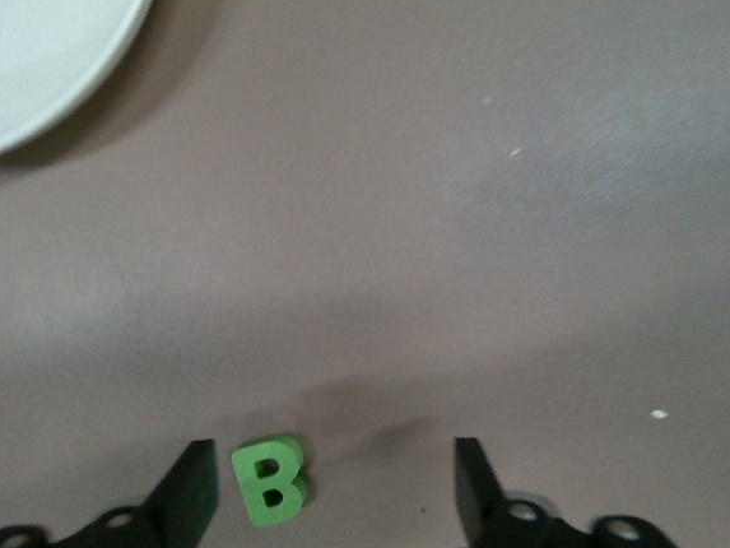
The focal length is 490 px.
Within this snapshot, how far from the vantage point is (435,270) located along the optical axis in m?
0.187

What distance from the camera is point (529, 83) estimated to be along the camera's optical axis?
18.2 centimetres

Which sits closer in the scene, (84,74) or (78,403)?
(84,74)

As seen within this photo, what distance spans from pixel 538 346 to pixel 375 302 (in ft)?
0.209

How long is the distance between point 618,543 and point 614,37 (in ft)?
0.552

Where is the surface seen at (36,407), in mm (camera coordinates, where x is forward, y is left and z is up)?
(200, 134, -54)

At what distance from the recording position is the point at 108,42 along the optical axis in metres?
0.166

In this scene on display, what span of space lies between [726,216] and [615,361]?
2.63 inches

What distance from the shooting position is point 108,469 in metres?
0.199

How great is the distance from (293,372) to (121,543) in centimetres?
9.6

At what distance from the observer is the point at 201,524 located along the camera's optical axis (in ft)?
0.456

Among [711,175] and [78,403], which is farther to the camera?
[78,403]

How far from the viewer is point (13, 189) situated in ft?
0.646

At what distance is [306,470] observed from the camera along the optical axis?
193 millimetres

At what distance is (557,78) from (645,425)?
134 mm

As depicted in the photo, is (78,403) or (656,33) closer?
(656,33)

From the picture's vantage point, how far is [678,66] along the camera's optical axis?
0.178 meters

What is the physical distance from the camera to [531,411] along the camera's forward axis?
0.186m

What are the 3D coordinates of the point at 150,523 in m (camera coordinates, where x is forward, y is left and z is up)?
(0.110, 0.048, -0.056)

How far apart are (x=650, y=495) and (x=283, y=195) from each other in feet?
0.591

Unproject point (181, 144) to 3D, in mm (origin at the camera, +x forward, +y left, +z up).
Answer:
(191, 71, 50)
